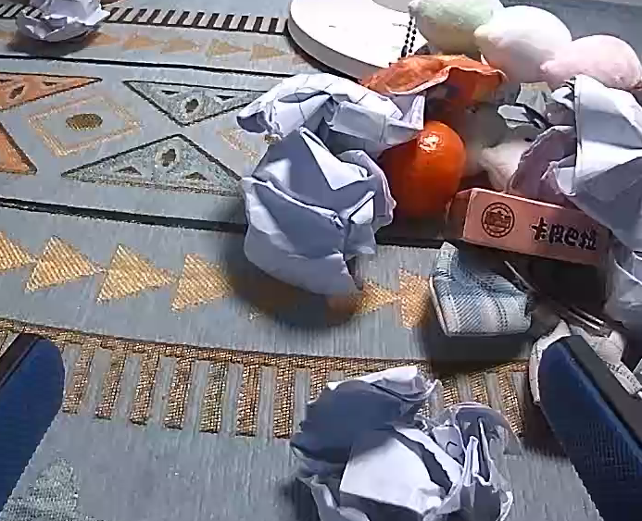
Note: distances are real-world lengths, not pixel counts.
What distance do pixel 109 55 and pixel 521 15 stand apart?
0.771 feet

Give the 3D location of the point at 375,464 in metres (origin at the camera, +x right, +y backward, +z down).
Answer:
(0.013, -0.124, 0.047)

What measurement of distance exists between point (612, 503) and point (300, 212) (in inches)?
5.03

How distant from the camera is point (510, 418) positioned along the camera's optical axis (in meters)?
0.178

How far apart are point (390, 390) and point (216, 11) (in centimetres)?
33.6

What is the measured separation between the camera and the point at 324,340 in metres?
0.192

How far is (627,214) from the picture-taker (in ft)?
0.604

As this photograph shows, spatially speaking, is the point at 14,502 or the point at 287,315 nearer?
the point at 14,502

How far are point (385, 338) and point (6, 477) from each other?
137 mm

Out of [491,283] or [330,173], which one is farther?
[491,283]

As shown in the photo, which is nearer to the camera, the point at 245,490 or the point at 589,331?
the point at 245,490

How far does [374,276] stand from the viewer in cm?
21.7

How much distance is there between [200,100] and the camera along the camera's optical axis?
28.7 cm

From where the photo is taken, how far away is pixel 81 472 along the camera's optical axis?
0.145 metres

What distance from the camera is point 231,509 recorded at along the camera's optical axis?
146 mm

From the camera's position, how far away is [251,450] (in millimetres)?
160

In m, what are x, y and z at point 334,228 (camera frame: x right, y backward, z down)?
(0.004, -0.179, -0.010)

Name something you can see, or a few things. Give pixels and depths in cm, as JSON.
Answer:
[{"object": "paper ball", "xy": [405, 483], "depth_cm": 11.9}]
